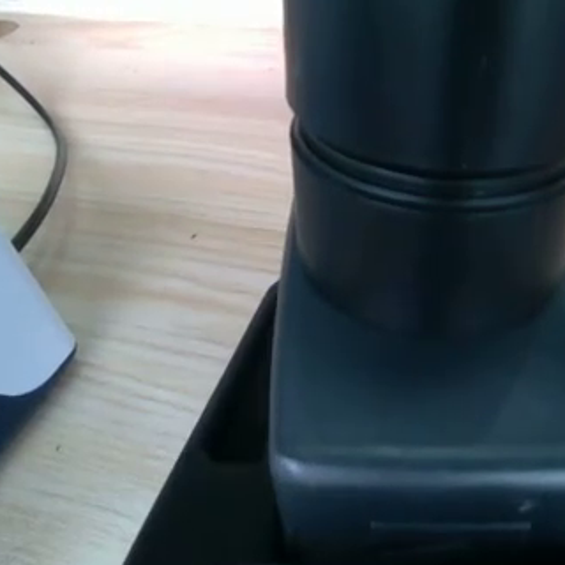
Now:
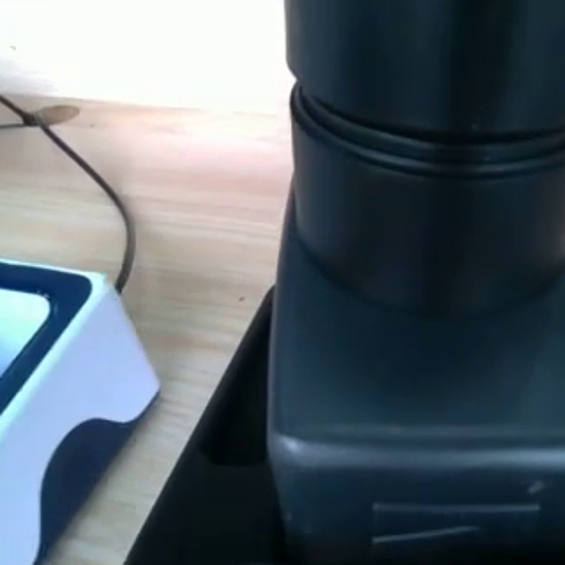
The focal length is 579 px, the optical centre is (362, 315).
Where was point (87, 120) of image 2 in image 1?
[26, 36]
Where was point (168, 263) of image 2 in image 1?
[106, 194]
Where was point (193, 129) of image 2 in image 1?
[149, 44]
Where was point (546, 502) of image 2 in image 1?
on the gripper
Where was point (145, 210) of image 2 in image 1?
[83, 133]
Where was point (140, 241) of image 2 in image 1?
[72, 167]
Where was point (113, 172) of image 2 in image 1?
[49, 91]
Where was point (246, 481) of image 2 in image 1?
on the gripper
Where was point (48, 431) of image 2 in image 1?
out of view
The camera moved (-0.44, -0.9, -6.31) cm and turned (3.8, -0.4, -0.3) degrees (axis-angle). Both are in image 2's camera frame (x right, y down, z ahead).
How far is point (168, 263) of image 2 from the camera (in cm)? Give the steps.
Match in image 1: (106, 194)
Lens distortion: small
With the camera's turn undone = (106, 194) rotated by (-3.8, 0.4, 0.3) degrees = (114, 233)
Parallax in x = 114 - 168 = -54 px
Pixels from centre = 114 - 362 = -248 px
Depth = (focal length × move right - pixels from centre × move ahead) / parallax = (579 × (-0.44) - (-248) × (-6.31)) / (-54) = (-254.76 - 1564.88) / (-54) = -1819.64 / (-54) = 33.7 cm
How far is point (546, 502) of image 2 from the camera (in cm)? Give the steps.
Match in image 1: it moves with the camera, so can't triangulate
Estimated depth ≈ 6.3 cm
